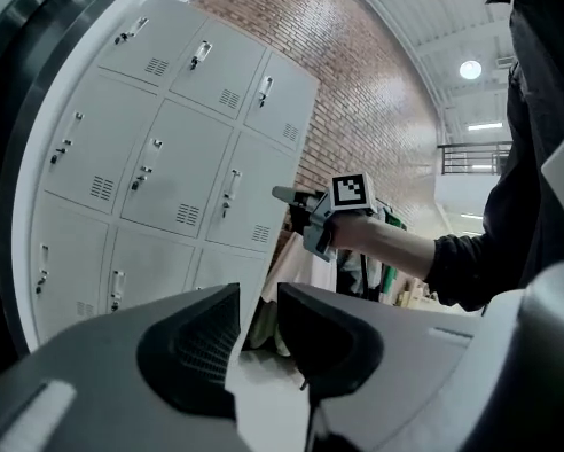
### Could you check if the surface at column 360, row 73 is closer to the camera than 3 meters? (yes/no)
Yes.

### Is it the case that the lockers at pixel column 167, row 163 lies farther from the camera than the surface at column 294, row 55? (yes/no)
No.

### What's the depth of the surface at column 280, row 277 in this frame in metres?
About 1.079 meters.

### Work out how far the surface at column 342, row 104 is from the camera's viewpoint. Report lengths in metres.
About 1.401 meters.

